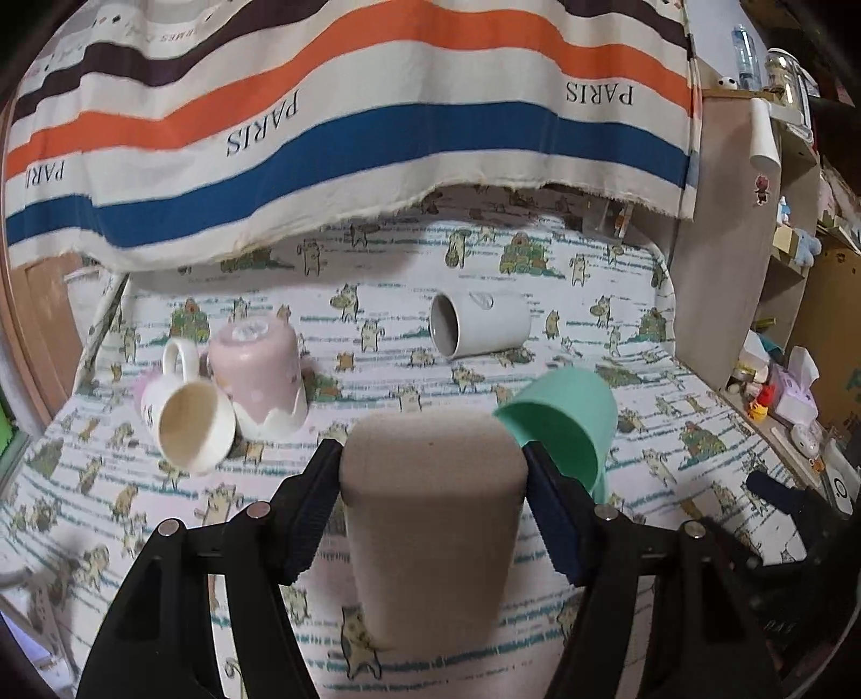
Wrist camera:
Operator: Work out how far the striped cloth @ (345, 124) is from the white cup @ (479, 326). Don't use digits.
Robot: twenty-seven centimetres
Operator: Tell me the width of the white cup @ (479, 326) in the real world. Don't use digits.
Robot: eight centimetres
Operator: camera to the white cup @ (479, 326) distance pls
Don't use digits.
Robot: thirty-eight centimetres
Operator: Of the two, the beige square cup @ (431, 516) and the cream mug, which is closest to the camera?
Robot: the beige square cup
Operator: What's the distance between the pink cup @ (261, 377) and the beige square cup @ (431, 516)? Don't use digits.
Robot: twenty centimetres
